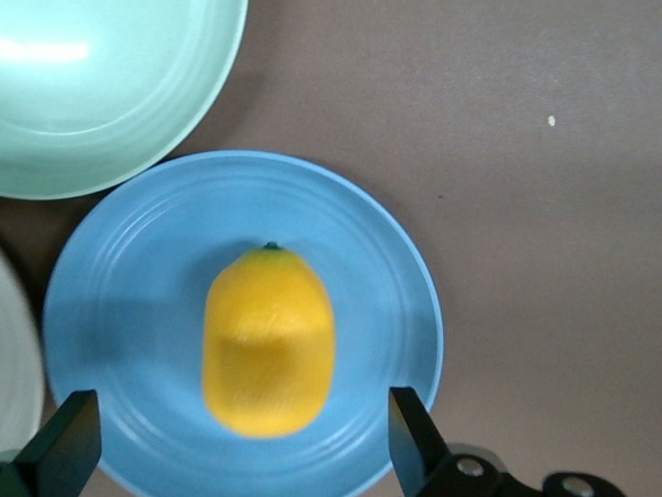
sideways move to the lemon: right: 0.3 inches
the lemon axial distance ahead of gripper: 1.7 inches
